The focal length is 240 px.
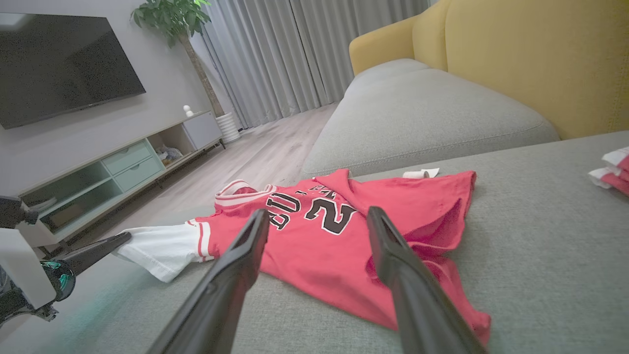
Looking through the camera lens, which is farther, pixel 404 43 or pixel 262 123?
pixel 262 123

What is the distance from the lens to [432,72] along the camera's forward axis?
3.750 ft

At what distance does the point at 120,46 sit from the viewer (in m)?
2.222

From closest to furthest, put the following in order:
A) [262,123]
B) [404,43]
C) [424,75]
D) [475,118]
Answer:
[475,118]
[424,75]
[404,43]
[262,123]

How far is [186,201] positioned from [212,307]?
193.9 cm

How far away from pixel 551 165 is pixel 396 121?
384mm

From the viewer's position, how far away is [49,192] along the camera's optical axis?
156.4 centimetres

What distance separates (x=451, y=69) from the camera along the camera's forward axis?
47.21 inches

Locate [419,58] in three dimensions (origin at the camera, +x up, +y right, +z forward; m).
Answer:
(1.126, 0.849, 1.949)

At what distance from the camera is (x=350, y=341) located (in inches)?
6.43

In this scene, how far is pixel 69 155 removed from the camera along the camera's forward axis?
1.827 metres

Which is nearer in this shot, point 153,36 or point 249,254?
point 249,254

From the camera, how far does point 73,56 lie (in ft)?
6.075

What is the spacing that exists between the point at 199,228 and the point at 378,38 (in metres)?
2.640

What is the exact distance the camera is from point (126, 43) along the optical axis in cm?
235.4

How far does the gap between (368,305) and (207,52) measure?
4.196 metres

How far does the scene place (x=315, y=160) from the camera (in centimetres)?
61.8

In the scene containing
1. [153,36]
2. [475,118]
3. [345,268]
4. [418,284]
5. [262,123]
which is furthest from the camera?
[262,123]

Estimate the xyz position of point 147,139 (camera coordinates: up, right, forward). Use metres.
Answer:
(0.508, -1.471, 2.103)

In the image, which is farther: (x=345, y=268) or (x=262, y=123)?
(x=262, y=123)

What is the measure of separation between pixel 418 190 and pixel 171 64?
11.508ft

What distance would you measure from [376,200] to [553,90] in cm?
50.6

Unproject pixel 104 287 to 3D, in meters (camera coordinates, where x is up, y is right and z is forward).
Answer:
(-0.130, -0.302, 0.339)
